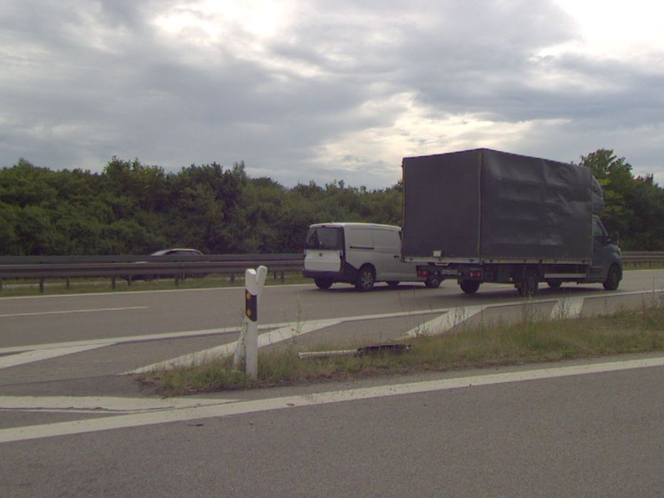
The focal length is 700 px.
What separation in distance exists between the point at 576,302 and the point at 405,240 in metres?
3.66

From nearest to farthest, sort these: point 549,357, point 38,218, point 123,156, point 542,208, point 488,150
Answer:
point 549,357 → point 488,150 → point 542,208 → point 38,218 → point 123,156

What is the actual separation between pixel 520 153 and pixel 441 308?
565 centimetres

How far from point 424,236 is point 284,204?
3337 cm

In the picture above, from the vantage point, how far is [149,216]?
1628 inches

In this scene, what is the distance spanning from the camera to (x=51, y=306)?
495 inches

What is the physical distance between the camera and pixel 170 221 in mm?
41527

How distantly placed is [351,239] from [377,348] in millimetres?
8715

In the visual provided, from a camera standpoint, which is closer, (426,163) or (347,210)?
(426,163)

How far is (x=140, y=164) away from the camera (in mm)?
46124

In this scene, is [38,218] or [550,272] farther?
[38,218]

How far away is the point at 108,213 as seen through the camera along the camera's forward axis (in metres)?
39.6

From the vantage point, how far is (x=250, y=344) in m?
8.33

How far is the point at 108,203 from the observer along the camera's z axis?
130 ft

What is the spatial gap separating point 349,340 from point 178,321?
326cm

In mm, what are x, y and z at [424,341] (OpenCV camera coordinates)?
(1065, 1035, 8348)

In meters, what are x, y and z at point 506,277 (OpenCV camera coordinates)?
(4.51, 0.69, 18.69)

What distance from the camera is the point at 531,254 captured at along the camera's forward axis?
17.8 metres

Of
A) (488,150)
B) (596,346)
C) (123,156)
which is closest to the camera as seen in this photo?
(596,346)

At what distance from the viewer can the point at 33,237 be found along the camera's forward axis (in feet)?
114

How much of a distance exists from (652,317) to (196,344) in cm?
791

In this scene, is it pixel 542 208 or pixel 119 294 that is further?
pixel 542 208

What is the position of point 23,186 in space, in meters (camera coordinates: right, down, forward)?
(-17.16, -3.37, 37.73)
